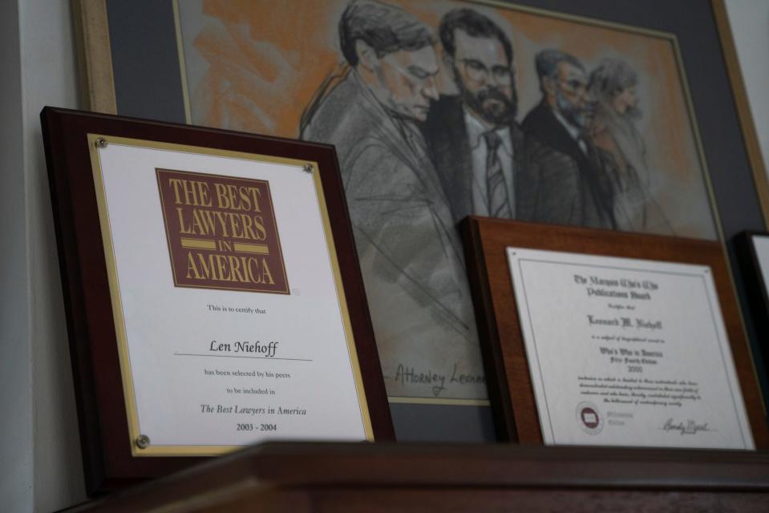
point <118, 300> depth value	4.6ft
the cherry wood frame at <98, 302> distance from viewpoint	4.5ft
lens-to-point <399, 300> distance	5.3ft
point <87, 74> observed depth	4.9ft
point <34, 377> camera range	4.5ft
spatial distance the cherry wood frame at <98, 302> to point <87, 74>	0.8ft
